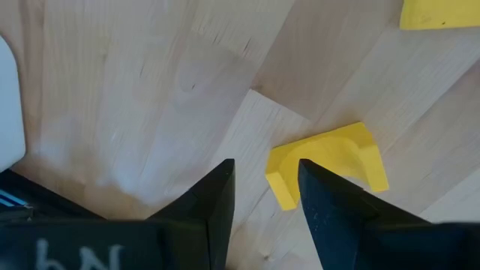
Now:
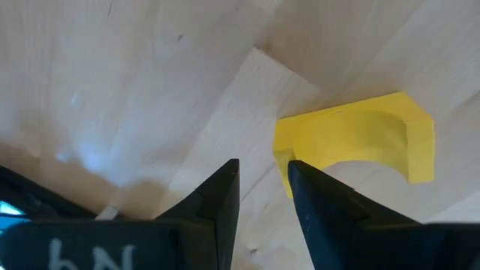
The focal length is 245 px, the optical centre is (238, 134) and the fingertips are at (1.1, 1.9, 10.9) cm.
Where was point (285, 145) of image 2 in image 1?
[277, 169]
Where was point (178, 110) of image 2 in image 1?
[193, 141]
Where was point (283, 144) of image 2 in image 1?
[276, 169]
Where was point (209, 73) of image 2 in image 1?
[216, 111]
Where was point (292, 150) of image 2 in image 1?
[282, 174]
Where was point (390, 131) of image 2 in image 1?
[354, 154]
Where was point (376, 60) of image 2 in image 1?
[340, 97]
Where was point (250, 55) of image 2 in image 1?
[247, 94]
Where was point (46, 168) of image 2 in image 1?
[90, 192]
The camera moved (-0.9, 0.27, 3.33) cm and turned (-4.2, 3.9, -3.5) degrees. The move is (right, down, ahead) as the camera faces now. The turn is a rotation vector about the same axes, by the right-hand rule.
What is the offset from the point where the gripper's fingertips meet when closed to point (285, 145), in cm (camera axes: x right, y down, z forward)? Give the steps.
In image 1: (277, 169)
Lens distortion: small
With the camera's turn undone = (277, 169) rotated by (4.2, -3.9, 3.5) degrees = (258, 152)
Parallax in x = 258 - 285 = -27 px
Pixels from centre = 258 - 238 = 20 px
Depth = (focal length * move right - pixels from centre * move ahead) / parallax = (245 * (-0.9) - 20 * 3.33) / (-27) = (-220.5 - 66.6) / (-27) = -287.1 / (-27) = 10.6 cm
Right of the camera = (x - centre x) * depth / focal length = (285 - 238) * 10.6 / 245 = 2.0 cm
Down from the camera = (y - centre y) * depth / focal length = (145 - 134) * 10.6 / 245 = 0.5 cm
From the fingertips = (right, down, depth) - fingertips = (2.0, 0.5, 10.6) - (1.1, 1.9, 10.9) = (0.9, -1.4, -0.3) cm
If I closed now, would that point be between the fingertips? maybe
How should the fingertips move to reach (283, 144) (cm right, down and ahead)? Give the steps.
In image 1: (276, 169)
Lens distortion: small
With the camera's turn undone = (276, 169) rotated by (4.2, -3.9, 3.5) degrees = (257, 152)
Parallax in x = 257 - 283 = -26 px
Pixels from centre = 257 - 238 = 19 px
Depth = (focal length * move right - pixels from centre * move ahead) / parallax = (245 * (-0.9) - 19 * 3.33) / (-26) = (-220.5 - 63.27) / (-26) = -283.77 / (-26) = 10.9 cm
Right of the camera = (x - centre x) * depth / focal length = (283 - 238) * 10.9 / 245 = 2.0 cm
Down from the camera = (y - centre y) * depth / focal length = (144 - 134) * 10.9 / 245 = 0.4 cm
From the fingertips = (right, down, depth) - fingertips = (2.0, 0.4, 10.9) - (1.1, 1.9, 10.9) = (0.9, -1.5, 0.0) cm
If I closed now, would that point be between the fingertips? maybe
